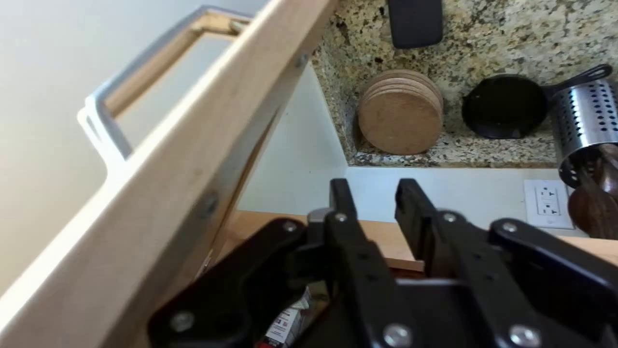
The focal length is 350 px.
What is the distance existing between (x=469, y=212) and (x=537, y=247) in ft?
2.120

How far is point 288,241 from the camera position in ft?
0.367

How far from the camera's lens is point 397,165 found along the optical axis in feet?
2.774

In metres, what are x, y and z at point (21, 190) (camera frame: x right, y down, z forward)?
(-0.229, 0.012, 0.281)

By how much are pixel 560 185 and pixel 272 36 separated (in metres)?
0.747

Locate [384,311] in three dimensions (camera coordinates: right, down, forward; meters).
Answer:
(0.015, 0.029, 0.075)

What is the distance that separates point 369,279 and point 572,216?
0.674 m

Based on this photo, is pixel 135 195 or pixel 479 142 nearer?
pixel 135 195

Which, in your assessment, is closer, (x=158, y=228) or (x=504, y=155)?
(x=158, y=228)

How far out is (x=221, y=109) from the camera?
0.086 meters

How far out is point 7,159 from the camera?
0.272 m

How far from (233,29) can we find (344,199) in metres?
0.079

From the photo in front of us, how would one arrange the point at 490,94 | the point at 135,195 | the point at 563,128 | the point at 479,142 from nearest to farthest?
the point at 135,195 < the point at 563,128 < the point at 490,94 < the point at 479,142

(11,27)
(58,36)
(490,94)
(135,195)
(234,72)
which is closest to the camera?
(135,195)

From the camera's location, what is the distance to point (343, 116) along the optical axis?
81.7 cm

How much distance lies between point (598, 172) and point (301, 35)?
0.657 meters

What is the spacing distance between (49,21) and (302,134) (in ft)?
1.444

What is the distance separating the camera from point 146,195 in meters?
0.068

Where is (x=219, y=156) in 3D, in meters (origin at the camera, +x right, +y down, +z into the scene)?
(-0.021, -0.004, 0.083)

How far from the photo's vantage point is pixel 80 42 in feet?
1.039

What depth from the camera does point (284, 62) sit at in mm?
109

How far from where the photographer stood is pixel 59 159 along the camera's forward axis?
0.999 ft

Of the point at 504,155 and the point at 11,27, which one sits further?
the point at 504,155
